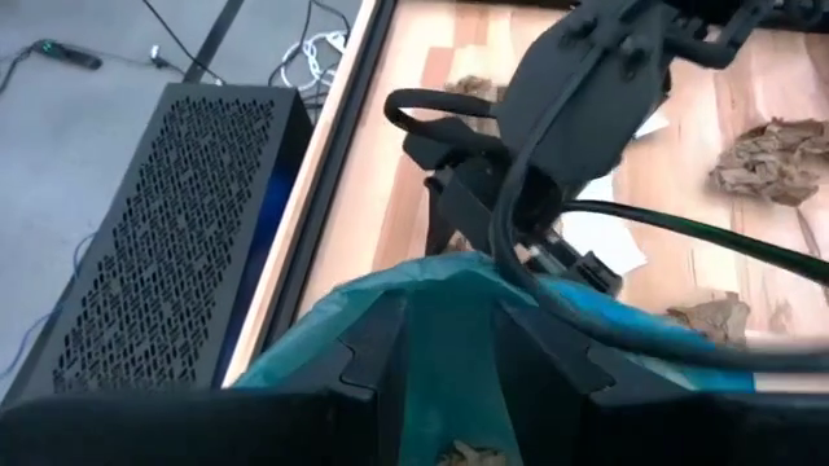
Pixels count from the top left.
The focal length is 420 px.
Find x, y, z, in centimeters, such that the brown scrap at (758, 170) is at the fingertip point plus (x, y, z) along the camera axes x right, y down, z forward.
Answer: [29.2, -7.9, 25.9]
